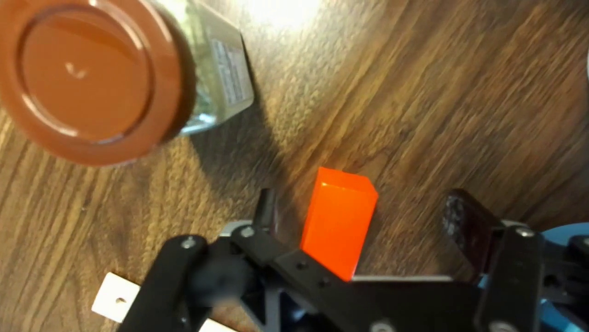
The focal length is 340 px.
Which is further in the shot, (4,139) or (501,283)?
(4,139)

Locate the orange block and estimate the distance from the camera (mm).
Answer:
(340, 217), 164 mm

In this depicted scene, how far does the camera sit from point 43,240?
0.682ft

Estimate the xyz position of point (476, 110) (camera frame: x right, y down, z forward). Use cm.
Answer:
(9.7, -3.1, 18.3)

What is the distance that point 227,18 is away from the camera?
0.17m

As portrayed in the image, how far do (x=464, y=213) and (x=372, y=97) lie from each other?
76 mm

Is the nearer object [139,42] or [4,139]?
[139,42]

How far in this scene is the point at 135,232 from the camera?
20.5 centimetres

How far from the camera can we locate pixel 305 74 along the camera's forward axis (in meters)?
0.18

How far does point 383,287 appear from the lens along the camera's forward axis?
9.2 centimetres

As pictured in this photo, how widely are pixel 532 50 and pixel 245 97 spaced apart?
0.490ft

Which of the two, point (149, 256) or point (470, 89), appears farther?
point (149, 256)

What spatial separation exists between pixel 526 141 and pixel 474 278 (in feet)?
0.29

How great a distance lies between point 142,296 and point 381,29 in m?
0.16

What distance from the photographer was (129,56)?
0.244 feet

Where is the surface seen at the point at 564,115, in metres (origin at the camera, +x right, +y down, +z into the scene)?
(0.145, -0.028, 0.183)

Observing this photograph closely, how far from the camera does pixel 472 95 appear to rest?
0.18 m

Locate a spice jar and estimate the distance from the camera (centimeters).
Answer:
(92, 78), 7.6 centimeters

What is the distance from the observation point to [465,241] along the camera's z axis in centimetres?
14.1
